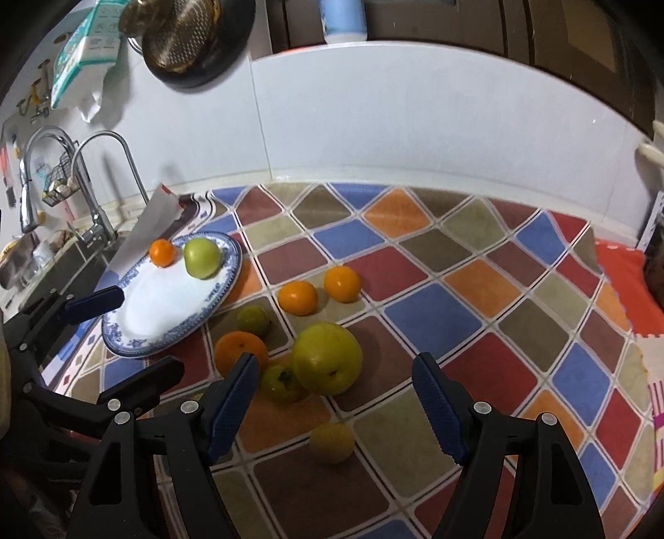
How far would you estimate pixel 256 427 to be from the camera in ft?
0.52

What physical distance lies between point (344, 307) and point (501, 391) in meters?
0.16

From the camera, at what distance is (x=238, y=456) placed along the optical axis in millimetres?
141

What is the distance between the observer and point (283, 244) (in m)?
0.32

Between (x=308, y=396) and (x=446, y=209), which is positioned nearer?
(x=308, y=396)

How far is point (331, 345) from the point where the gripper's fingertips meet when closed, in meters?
0.03

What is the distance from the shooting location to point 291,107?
0.956 ft

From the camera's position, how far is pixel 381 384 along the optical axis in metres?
0.18

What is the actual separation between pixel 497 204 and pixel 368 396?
0.966ft

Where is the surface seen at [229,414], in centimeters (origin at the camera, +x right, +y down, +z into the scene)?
(-3.8, 4.6, 7.8)

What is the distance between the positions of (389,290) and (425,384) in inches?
6.02

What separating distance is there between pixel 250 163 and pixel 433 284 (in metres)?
0.34

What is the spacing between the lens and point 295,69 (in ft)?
0.81

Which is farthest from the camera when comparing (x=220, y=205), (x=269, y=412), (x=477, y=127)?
(x=220, y=205)

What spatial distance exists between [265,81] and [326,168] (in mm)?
166

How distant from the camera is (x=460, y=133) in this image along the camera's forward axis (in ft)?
0.86

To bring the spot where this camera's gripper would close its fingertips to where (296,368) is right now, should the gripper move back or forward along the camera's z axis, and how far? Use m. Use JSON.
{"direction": "forward", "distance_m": 0.031}

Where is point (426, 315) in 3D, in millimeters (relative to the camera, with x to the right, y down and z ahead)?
(81, 27, 219)

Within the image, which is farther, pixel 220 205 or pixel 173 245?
pixel 220 205

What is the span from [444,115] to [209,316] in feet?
1.18

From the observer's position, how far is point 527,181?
27.2cm

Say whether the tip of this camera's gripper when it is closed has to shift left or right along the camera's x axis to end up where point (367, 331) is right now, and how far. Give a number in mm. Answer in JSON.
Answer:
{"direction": "right", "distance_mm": 25}

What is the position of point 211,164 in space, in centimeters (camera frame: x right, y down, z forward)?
(-22.3, -21.6, 38.2)

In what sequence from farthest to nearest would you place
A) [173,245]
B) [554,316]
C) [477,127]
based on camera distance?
[173,245], [477,127], [554,316]

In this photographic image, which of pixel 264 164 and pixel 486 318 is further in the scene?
pixel 264 164

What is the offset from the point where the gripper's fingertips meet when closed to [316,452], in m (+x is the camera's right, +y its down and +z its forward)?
(-0.013, 0.065, 0.001)

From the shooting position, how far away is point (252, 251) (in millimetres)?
313
